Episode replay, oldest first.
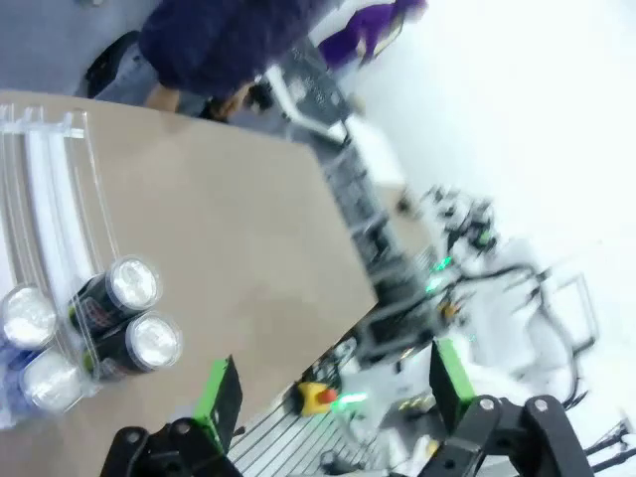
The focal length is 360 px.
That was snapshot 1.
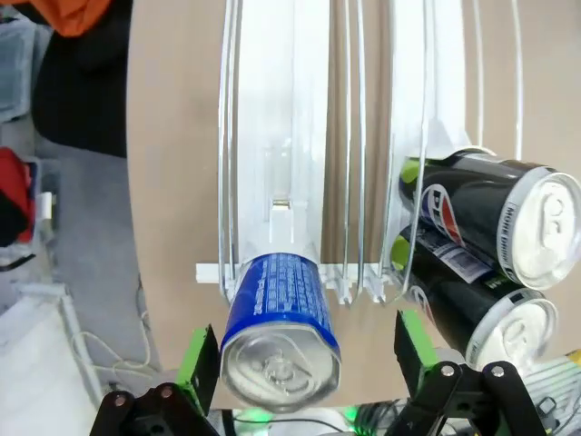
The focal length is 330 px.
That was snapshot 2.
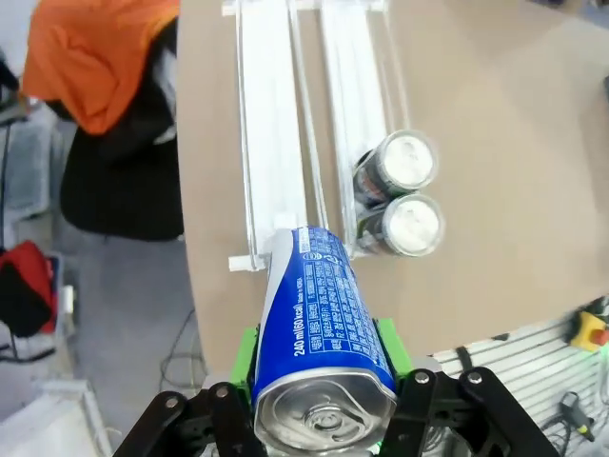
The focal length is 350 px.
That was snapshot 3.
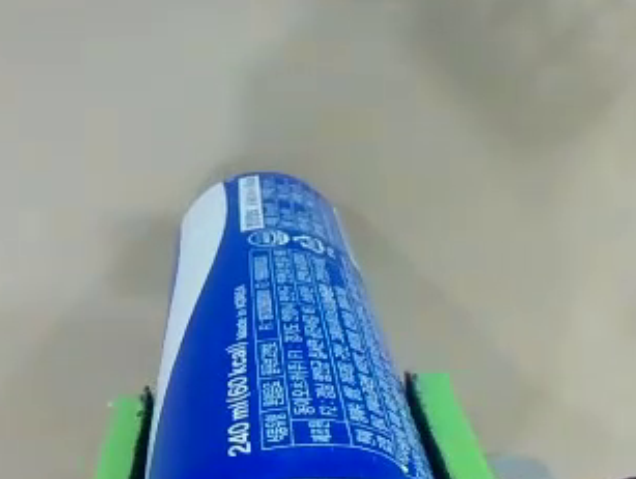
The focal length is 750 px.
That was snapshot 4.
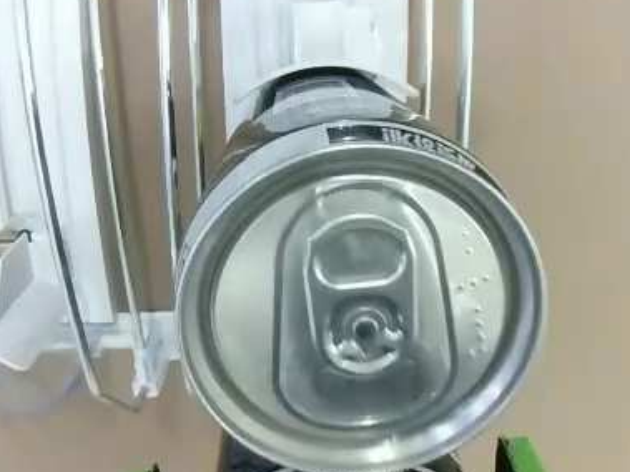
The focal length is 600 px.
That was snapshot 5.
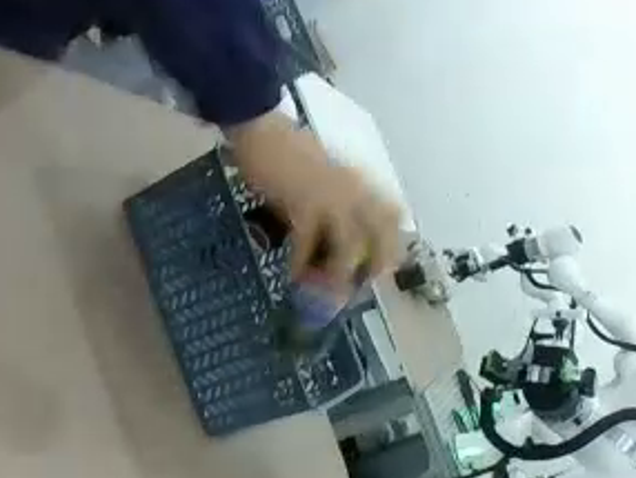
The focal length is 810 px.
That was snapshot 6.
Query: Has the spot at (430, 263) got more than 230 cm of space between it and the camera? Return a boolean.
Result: true
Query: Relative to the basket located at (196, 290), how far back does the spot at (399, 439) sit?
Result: 197.2 cm
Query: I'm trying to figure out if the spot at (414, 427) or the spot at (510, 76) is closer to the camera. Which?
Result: the spot at (414, 427)
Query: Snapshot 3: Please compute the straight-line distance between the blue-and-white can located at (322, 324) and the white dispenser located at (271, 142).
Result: 34.5 cm
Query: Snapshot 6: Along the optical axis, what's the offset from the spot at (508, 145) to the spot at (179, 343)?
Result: -318.3 cm
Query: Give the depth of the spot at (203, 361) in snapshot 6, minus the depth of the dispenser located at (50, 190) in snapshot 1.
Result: 44.2 cm
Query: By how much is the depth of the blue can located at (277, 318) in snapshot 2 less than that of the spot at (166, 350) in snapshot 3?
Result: 115.4 cm
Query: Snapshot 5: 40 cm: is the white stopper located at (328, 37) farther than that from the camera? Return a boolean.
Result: false
